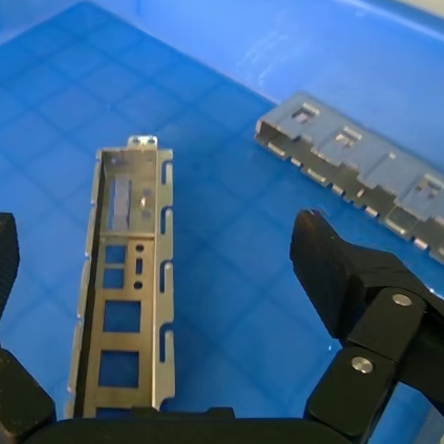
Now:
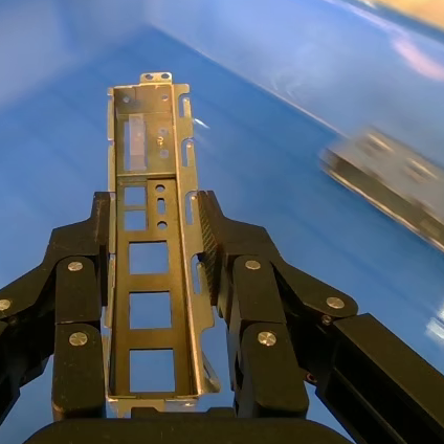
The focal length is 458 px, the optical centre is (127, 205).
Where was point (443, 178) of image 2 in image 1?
[371, 141]
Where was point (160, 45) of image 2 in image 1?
[93, 19]
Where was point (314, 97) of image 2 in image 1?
[246, 65]
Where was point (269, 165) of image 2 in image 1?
[200, 137]
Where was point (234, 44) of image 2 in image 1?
[165, 14]
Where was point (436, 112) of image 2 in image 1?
[360, 73]
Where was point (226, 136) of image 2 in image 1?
[157, 109]
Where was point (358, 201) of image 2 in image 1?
[288, 169]
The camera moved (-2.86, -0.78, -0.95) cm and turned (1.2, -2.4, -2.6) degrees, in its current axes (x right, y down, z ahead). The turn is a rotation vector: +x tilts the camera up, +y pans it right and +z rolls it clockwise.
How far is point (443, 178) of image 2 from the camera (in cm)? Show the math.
In image 1: (371, 141)
Lens distortion: small
With the camera's turn undone = (371, 141) rotated by (-1.2, 2.4, 2.6) degrees = (398, 161)
Parallax in x = 398 - 443 = -45 px
Pixels from centre = 398 - 127 = 271 px
Depth = (focal length × move right - pixels from centre × move ahead) / parallax = (458 × (-2.86) - 271 × (-0.95)) / (-45) = (-1309.88 - (-257.45)) / (-45) = -1052.43 / (-45) = 23.4 cm
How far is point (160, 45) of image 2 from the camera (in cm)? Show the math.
In image 1: (93, 19)
Lens distortion: small
With the camera's turn undone = (93, 19) rotated by (-1.2, 2.4, 2.6) degrees = (121, 30)
Parallax in x = 121 - 160 = -39 px
Pixels from centre = 121 - 127 = -6 px
Depth = (focal length × move right - pixels from centre × move ahead) / parallax = (458 × (-2.86) - (-6) × (-0.95)) / (-39) = (-1309.88 - 5.7) / (-39) = -1315.58 / (-39) = 33.7 cm
